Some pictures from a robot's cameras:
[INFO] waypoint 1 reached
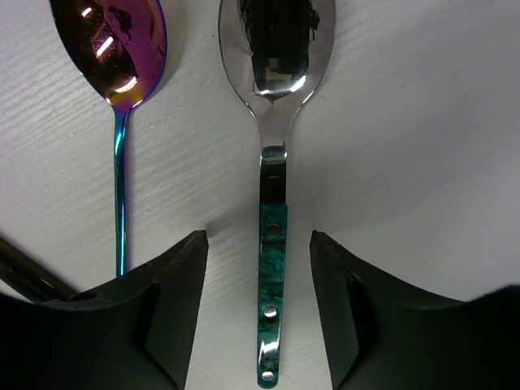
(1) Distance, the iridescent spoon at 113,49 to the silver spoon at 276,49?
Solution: 5.6 cm
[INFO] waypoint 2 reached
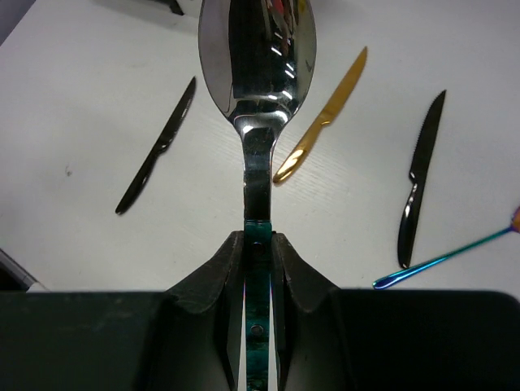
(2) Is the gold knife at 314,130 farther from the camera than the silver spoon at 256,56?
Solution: yes
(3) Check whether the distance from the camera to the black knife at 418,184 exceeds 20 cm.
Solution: yes
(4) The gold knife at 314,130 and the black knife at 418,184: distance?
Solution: 13.5 cm
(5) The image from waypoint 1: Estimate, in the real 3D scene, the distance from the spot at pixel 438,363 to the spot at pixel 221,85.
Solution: 11.6 cm
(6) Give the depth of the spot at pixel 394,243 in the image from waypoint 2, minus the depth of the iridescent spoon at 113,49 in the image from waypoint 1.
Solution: 23.8 cm
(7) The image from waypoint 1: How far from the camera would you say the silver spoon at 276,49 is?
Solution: 11.6 cm
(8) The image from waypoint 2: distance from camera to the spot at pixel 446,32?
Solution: 39.7 cm
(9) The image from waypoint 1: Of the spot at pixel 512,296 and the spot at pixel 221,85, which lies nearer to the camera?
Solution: the spot at pixel 512,296
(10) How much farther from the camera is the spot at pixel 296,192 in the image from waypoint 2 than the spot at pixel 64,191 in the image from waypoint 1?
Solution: 23.6 cm
